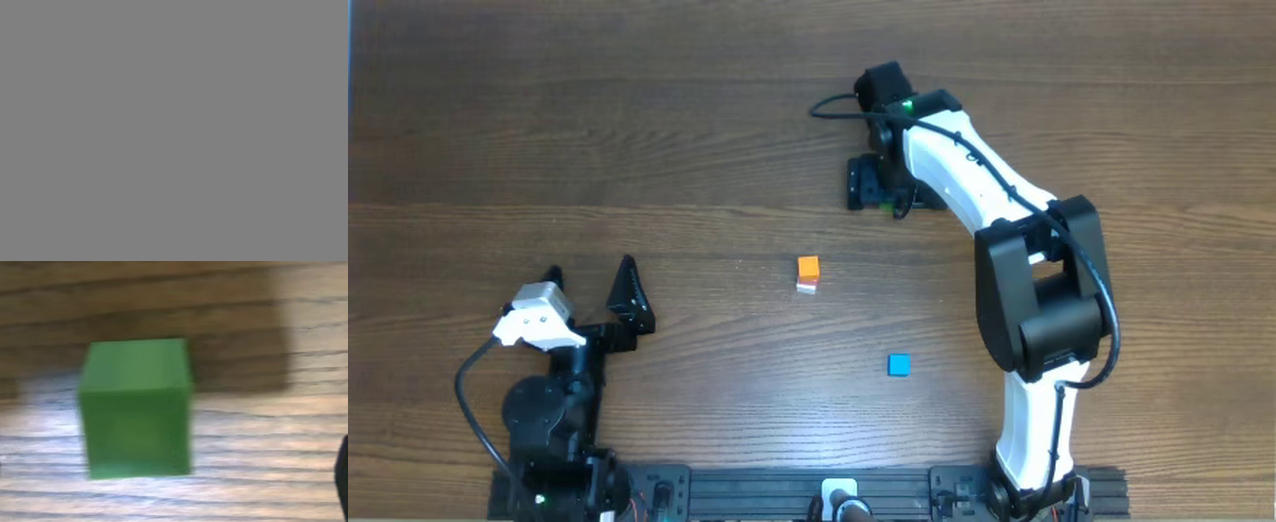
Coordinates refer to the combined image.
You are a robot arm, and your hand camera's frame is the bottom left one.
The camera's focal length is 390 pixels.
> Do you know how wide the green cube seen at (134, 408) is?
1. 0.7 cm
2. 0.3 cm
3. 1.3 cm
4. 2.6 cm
4
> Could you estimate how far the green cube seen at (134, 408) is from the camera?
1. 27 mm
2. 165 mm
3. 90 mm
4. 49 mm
3
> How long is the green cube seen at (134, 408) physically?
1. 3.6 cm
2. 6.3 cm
1
